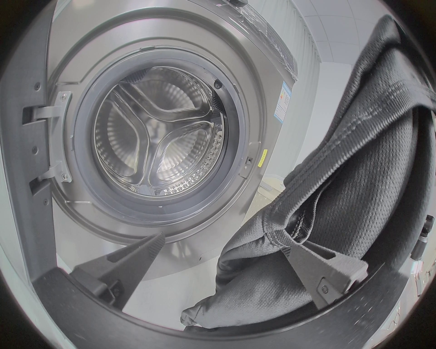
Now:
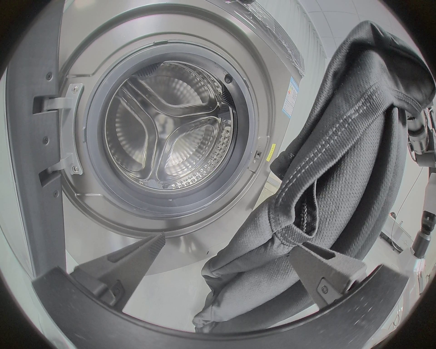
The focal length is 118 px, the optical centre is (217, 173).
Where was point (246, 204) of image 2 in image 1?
[239, 209]
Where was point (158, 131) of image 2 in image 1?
[150, 136]
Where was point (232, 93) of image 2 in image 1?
[222, 98]
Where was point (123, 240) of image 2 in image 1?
[115, 246]
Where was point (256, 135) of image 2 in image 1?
[248, 140]
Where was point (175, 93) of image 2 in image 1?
[168, 97]
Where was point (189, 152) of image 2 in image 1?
[182, 156]
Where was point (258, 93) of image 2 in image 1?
[249, 98]
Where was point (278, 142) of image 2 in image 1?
[271, 148]
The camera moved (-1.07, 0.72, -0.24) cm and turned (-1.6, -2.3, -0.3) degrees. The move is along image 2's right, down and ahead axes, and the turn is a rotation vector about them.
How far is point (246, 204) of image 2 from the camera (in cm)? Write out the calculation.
Match in image 1: (239, 209)
Lens distortion: small
Corrected for the turn = (239, 209) rotated by (1.6, 2.3, 0.3) degrees = (244, 206)
Shift in x = 244 − 246 = -2 px, too small to triangulate
Depth ≈ 37.8 cm
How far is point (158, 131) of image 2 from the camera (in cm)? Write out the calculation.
Match in image 1: (150, 136)
Lens distortion: too large to triangulate
Depth ≈ 39.2 cm
